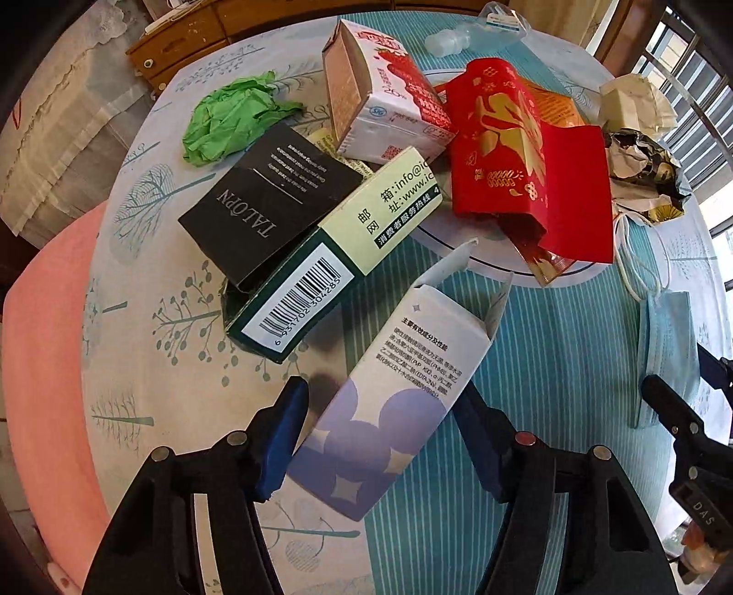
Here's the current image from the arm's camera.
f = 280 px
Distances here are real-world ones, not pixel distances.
1. distance pixel (279, 343) and pixel (139, 331)
5.2 inches.
2. From where this photo was taken, how far away is pixel (280, 349)?
4.0 inches.
3. How far is pixel (406, 193) to pixel (280, 349)?
2.9 inches.
4. What's the depth to pixel (542, 273)?
5.3 inches.
5. From the camera, how far is pixel (279, 343)?
3.9 inches.
6. Pixel (139, 331) is how far from the camera?
5.5 inches.
7. What's the distance from my viewpoint to pixel (406, 193)?
3.7 inches.
8. Of pixel (404, 107) and pixel (609, 345), which sits deeper in the scene?
Pixel (609, 345).
